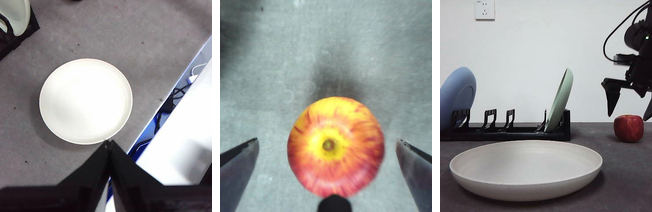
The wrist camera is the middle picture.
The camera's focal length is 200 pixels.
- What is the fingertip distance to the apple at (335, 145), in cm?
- 0.3 cm
